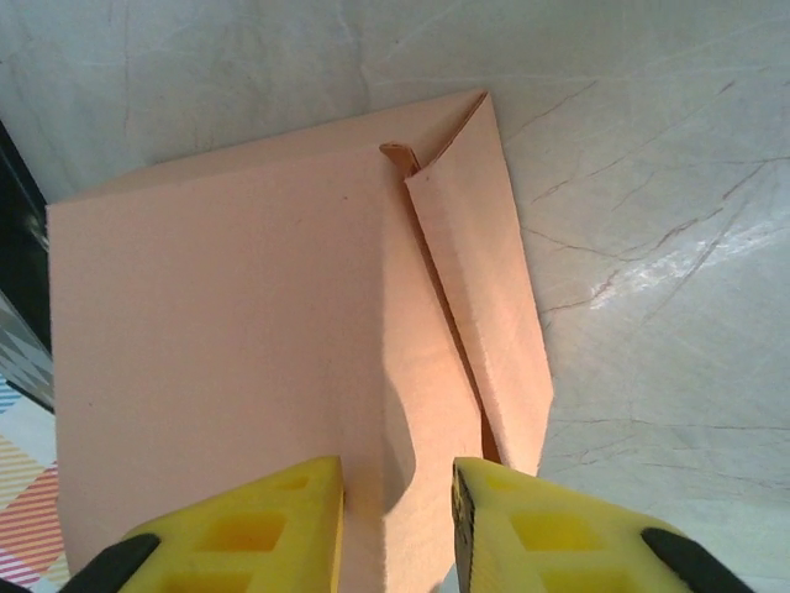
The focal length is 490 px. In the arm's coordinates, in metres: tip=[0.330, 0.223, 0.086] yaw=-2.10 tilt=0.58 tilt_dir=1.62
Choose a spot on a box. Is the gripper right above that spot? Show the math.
Box: at (247, 309)
Spot straight below the gripper: (397, 481)
Error right in the image ≈ -0.044 m
Error up in the image ≈ 0.015 m
Image right, in the arm's axes = (cos(yaw), sin(yaw)) = (cos(-2.10), sin(-2.10)) = (-0.505, -0.863)
Image up, in the arm's axes = (-sin(yaw), cos(yaw)) = (0.863, -0.505)
Move = error right × image right + error up × image up = -0.044 × (-0.505, -0.863) + 0.015 × (0.863, -0.505) = (0.035, 0.030) m
Target = tip + move = (0.330, 0.223) + (0.035, 0.030) = (0.365, 0.253) m
Length of the move = √(0.035² + 0.030²) = 0.046 m
Lined up (within 0.02 m)? 0.046 ≥ 0.02, so no
